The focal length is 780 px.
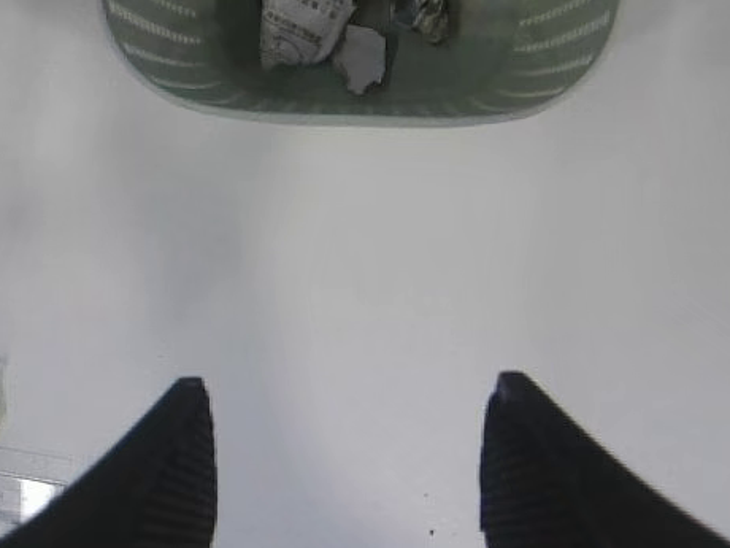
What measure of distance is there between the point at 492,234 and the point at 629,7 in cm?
10.3

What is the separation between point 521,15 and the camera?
29.6cm

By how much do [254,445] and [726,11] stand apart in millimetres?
253

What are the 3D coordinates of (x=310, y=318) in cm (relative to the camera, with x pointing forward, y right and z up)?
(31.4, -2.2, -1.8)

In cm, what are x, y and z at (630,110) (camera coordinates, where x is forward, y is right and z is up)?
(30.8, 10.5, 6.5)

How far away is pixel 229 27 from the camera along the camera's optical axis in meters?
0.301

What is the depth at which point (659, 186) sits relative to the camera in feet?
1.019

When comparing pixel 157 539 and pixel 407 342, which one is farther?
pixel 407 342

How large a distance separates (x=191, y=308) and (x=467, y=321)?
11.1cm

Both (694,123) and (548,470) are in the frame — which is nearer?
(548,470)

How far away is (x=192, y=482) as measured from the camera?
0.343 feet

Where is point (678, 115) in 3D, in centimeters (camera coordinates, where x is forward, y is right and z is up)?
(30.8, 12.3, 6.3)

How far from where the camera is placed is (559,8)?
0.878ft

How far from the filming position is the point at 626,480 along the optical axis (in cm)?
8.8

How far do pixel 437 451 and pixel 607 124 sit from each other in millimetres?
147

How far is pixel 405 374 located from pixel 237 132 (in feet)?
0.387

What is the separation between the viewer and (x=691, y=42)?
30.6 cm

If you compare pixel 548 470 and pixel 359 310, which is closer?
pixel 548 470

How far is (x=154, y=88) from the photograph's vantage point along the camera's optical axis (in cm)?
21.3

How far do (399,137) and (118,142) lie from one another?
11.2cm

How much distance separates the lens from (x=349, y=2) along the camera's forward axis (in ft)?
0.936
